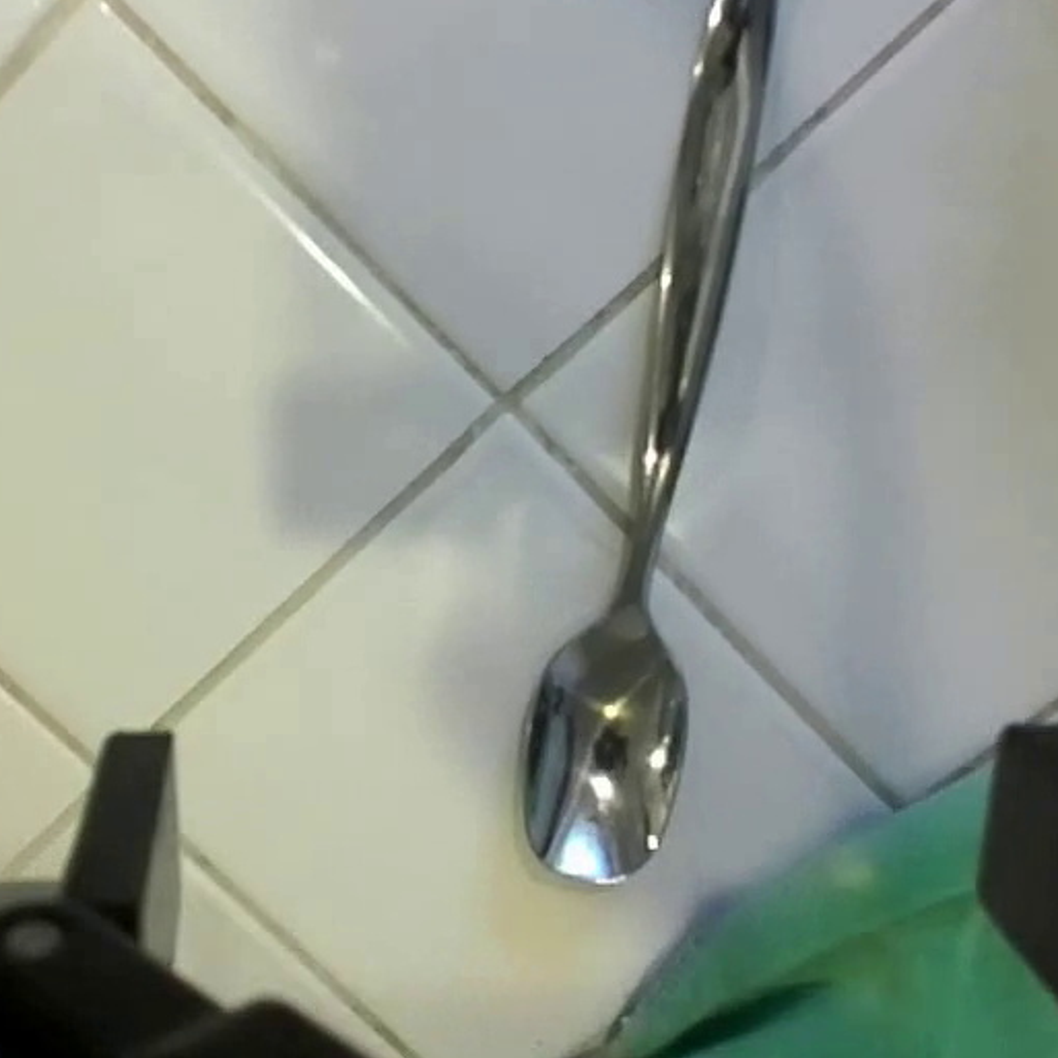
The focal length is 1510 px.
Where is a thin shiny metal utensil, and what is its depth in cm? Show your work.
Pixel: (605, 712)
Edge pixels: (584, 882), (710, 4)
Size in pixels = sqrt((710 - 584)^2 + (882 - 4)^2) = 887 px
Real size ≈ 16.3 cm
Depth = focal length * real size / size in pixels = 1510 * 16.3 / 887 = 27.7 cm
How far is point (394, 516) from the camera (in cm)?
28.5
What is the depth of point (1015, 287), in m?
0.258
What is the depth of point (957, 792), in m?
0.279
